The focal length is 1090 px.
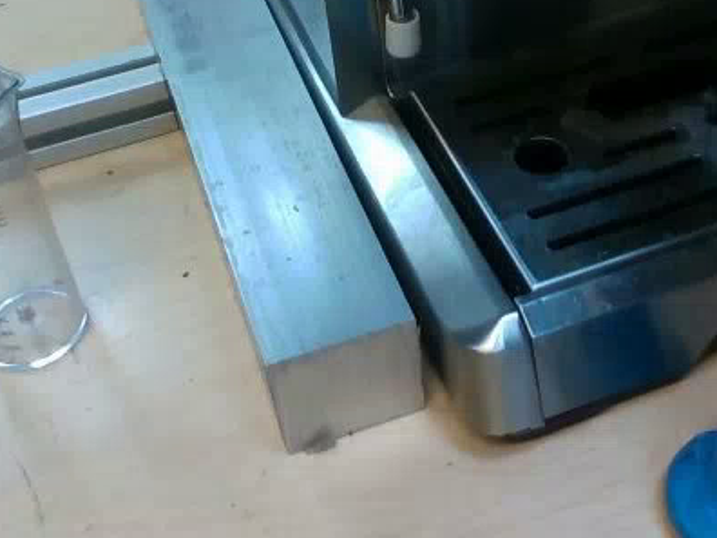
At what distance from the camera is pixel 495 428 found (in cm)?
36.0

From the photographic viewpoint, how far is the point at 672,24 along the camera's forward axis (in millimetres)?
432

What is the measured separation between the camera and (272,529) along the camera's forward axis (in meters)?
0.368

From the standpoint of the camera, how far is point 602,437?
0.375 metres

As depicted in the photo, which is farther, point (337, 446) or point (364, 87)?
point (364, 87)

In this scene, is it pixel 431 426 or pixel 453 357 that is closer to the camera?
pixel 453 357

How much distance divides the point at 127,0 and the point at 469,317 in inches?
12.87

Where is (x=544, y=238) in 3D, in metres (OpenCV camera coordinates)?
(0.062, -0.010, 0.362)

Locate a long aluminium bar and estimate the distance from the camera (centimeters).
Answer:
(259,182), 40.5 centimeters

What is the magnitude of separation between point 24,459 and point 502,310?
0.181 m

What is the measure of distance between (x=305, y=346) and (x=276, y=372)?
0.040 ft

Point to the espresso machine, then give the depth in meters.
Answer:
(658,57), 0.419 meters

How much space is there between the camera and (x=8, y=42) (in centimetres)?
57.3

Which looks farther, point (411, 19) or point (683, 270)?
point (411, 19)

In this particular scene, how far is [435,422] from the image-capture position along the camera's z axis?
1.270 ft

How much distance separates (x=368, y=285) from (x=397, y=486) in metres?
0.069

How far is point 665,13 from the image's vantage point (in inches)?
17.18

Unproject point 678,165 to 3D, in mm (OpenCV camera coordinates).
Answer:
(111, -36, 379)

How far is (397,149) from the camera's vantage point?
404 millimetres
